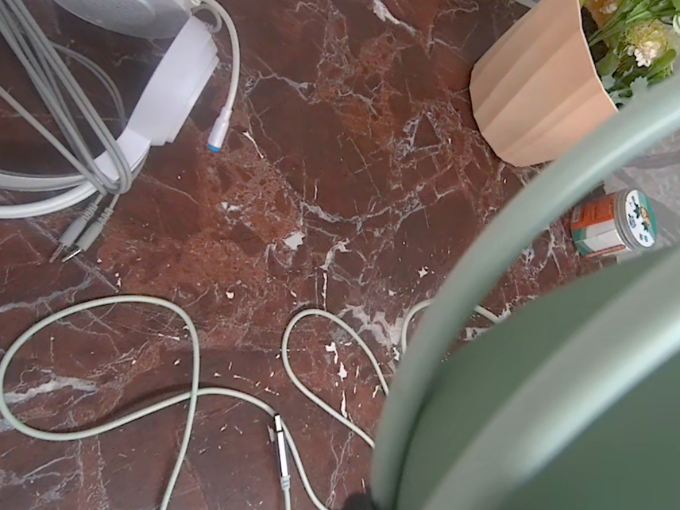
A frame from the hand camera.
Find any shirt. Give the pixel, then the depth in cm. No shirt in this image
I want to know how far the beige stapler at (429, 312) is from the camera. Not in frame
The surface at (585, 179) vs the plug at (281, 453), which is nearer the lens? The surface at (585, 179)
how about the surface at (444, 53), is it farther than 110 centimetres from the camera
Answer yes or no. No
